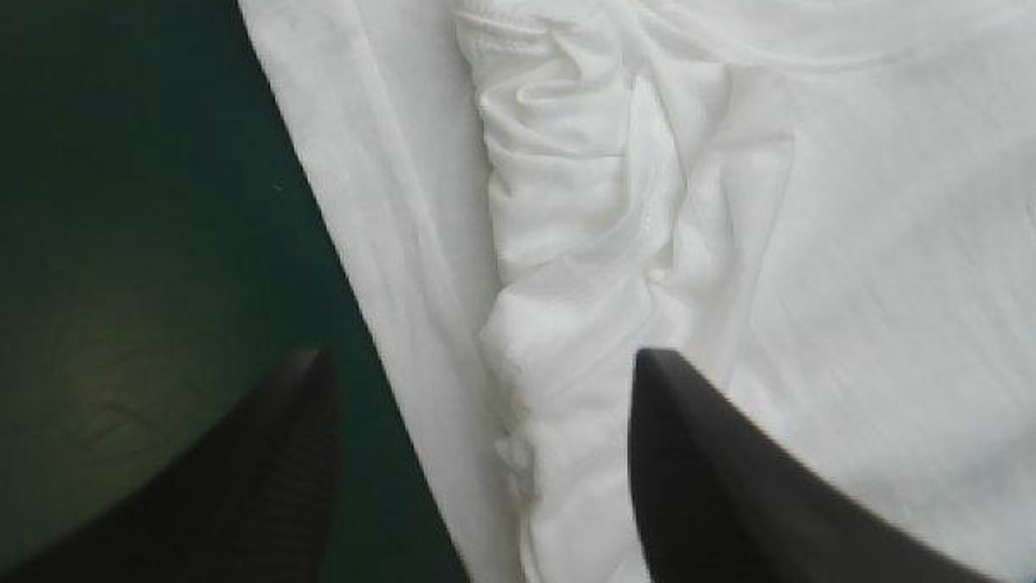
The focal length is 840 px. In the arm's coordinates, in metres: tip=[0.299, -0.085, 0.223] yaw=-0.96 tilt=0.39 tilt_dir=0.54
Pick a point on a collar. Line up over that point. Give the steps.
Collar: pixel (763, 24)
Spot straight below the gripper: (475, 299)
Offset right in the image ≈ 0.092 m
Offset up in the image ≈ 0.083 m
Image right, in the arm's axes = (cos(yaw), sin(yaw)) = (cos(-0.96), sin(-0.96)) = (0.574, -0.819)
Image up, in the arm's axes = (-sin(yaw), cos(yaw)) = (0.819, 0.574)
Move = offset right × image right + offset up × image up = 0.092 × (0.574, -0.819) + 0.083 × (0.819, 0.574) = (0.121, -0.028) m
Goal = tip + move = (0.299, -0.085) + (0.121, -0.028) = (0.420, -0.113) m
Length of the move = √(0.121² + (-0.028)²) = 0.124 m
Lined up to begin with (within 0.02 m)? 0.124 ≥ 0.02, so no
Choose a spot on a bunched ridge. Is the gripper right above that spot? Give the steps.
Bunched ridge: pixel (566, 212)
Spot straight below the gripper: (475, 299)
Offset right in the image ≈ 0.029 m
Offset up in the image ≈ 0.026 m
Image right, in the arm's axes = (cos(yaw), sin(yaw)) = (cos(-0.96), sin(-0.96)) = (0.574, -0.819)
Image up, in the arm's axes = (-sin(yaw), cos(yaw)) = (0.819, 0.574)
Move = offset right × image right + offset up × image up = 0.029 × (0.574, -0.819) + 0.026 × (0.819, 0.574) = (0.038, -0.009) m
Goal = tip + move = (0.299, -0.085) + (0.038, -0.009) = (0.337, -0.094) m
Length of the move = √(0.038² + (-0.009)²) = 0.039 m
Lined up (within 0.02 m)? 0.039 ≥ 0.02, so no
